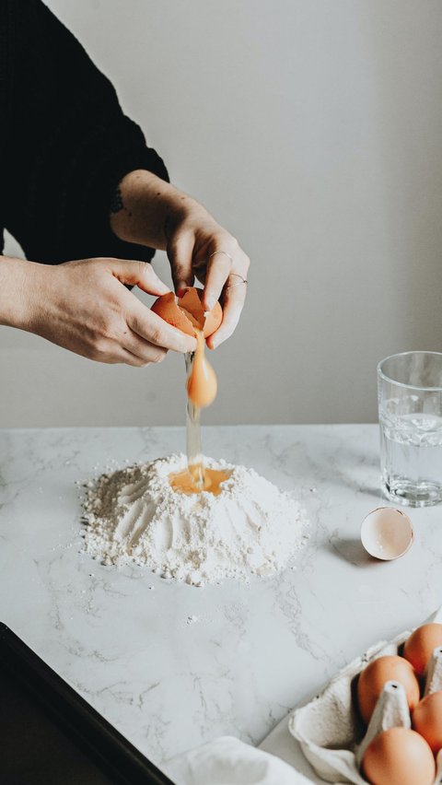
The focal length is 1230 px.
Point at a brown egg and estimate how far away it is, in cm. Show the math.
Position in the image: (188, 312)
Opposite edges: (155, 301), (220, 322)
Apparent size = √((220 − 155)² + (322 − 301)²) = 68 px
True size ≈ 5.8 cm
Depth = focal length × true size / apparent size = 1230 × 5.8 / 68 = 104.9 cm
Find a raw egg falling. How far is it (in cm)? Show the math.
Position in the image: (194, 384)
Opposite edges: (189, 287), (200, 491)
Apparent size = √((200 − 189)² + (491 − 287)²) = 204 px
True size ≈ 17.3 cm
Depth = focal length × true size / apparent size = 1230 × 17.3 / 204 = 104.3 cm
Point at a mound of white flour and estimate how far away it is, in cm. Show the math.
Position in the image: (191, 523)
Opposite edges: (85, 512), (304, 534)
Apparent size = √((304 − 85)² + (534 − 512)²) = 220 px
True size ≈ 18.3 cm
Depth = focal length × true size / apparent size = 1230 × 18.3 / 220 = 102.3 cm
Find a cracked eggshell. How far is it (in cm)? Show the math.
Position in the image: (387, 533)
Opposite edges: (384, 507), (389, 560)
Apparent size = √((389 − 384)² + (560 − 507)²) = 53 px
True size ≈ 4.4 cm
Depth = focal length × true size / apparent size = 1230 × 4.4 / 53 = 102.1 cm
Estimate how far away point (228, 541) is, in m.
1.006
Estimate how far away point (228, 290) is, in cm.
107.9
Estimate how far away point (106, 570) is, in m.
0.997
